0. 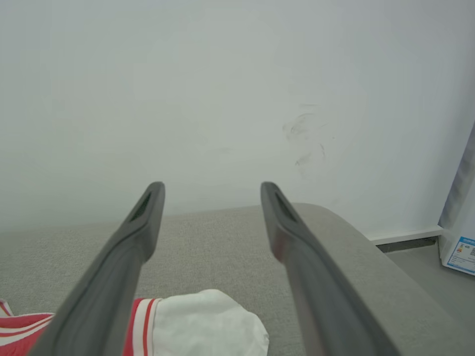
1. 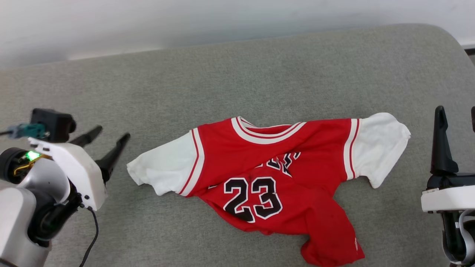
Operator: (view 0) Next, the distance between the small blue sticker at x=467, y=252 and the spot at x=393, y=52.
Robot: ~61.4 centimetres
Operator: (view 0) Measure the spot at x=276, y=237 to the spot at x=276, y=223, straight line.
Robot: ~0.5 centimetres
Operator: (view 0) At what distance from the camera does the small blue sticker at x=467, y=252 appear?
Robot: ~74.8 centimetres
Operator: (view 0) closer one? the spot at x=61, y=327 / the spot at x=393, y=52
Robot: the spot at x=61, y=327
